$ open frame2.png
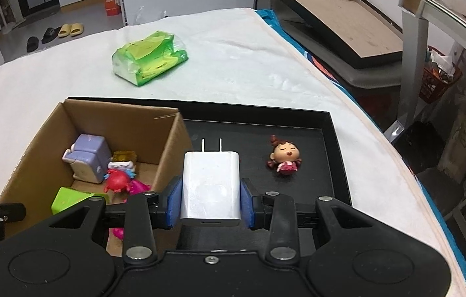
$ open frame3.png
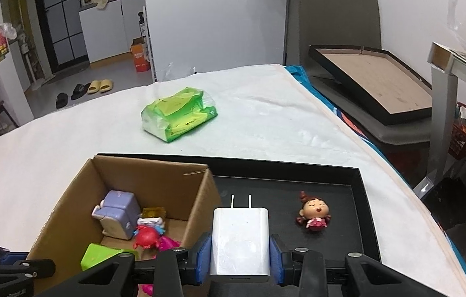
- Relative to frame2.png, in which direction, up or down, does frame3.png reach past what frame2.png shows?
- up
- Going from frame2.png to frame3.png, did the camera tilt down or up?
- up
